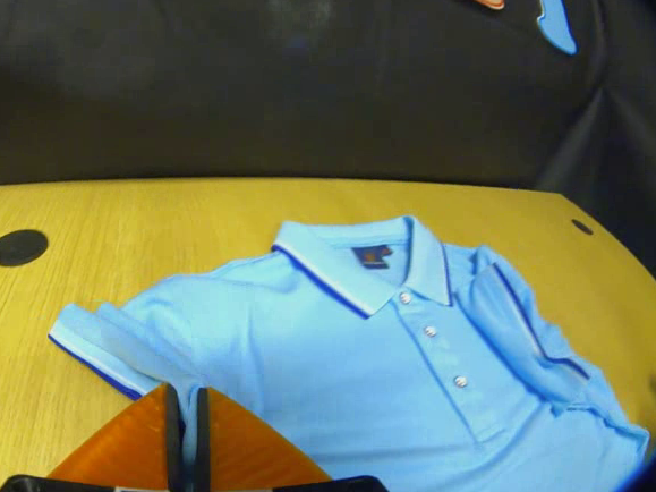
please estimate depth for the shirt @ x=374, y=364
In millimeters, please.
Roughly 214 millimeters.

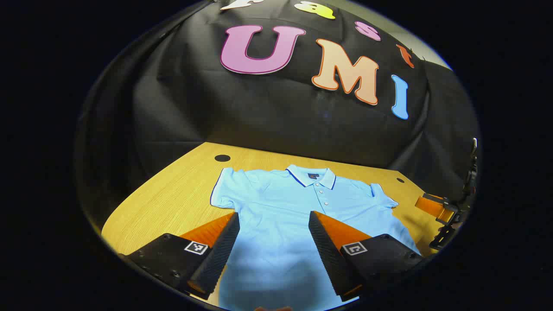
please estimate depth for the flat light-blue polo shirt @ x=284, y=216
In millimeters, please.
Roughly 242 millimeters.

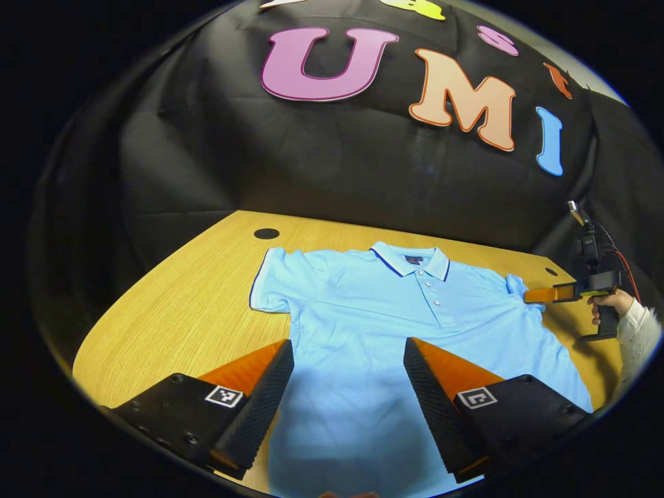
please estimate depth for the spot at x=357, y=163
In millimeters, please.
Roughly 472 millimeters.

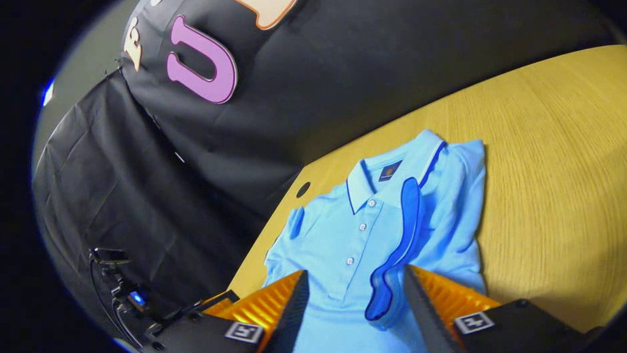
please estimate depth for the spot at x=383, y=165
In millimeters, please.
Roughly 332 millimeters.

